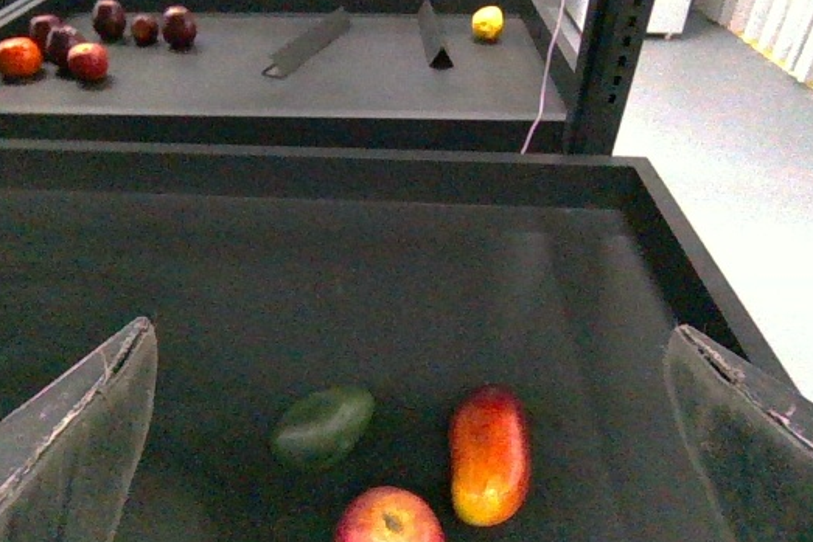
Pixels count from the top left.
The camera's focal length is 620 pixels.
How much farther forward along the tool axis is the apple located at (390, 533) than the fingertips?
Approx. 17.1 cm
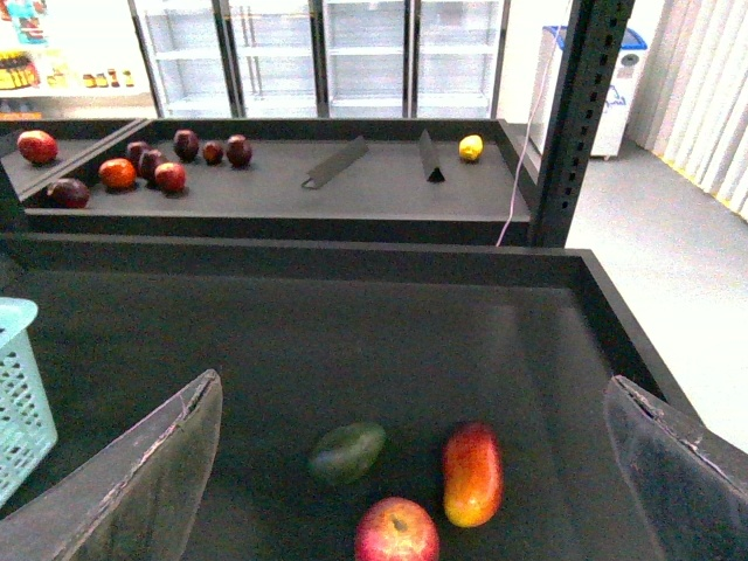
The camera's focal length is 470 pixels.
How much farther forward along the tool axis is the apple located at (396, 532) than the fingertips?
Approx. 17.2 cm
